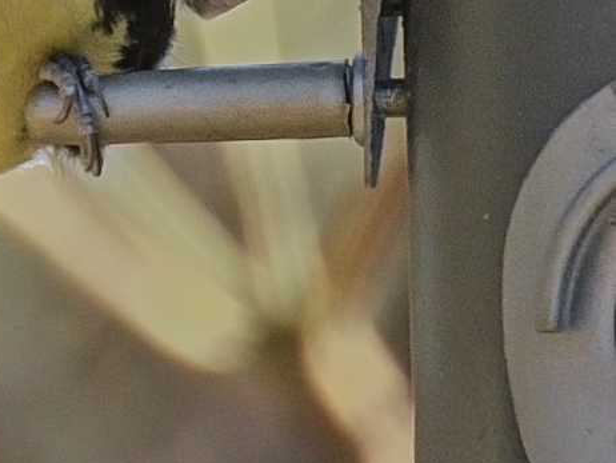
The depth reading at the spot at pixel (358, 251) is 48.5 cm.
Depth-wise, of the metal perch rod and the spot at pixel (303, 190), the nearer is the metal perch rod.
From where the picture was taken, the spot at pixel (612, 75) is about 27.2 cm away.
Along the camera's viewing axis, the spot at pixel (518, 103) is 28.1 cm out.
